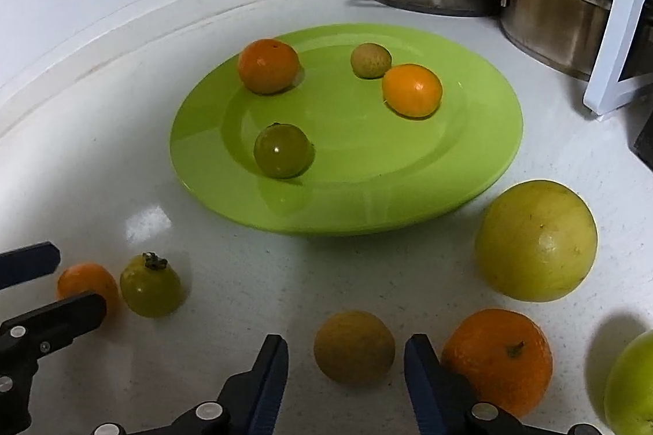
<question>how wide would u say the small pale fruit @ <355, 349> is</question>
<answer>Around 0.029 meters, I'd say.</answer>
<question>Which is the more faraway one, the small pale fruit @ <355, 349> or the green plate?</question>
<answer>The green plate lies farther out.</answer>
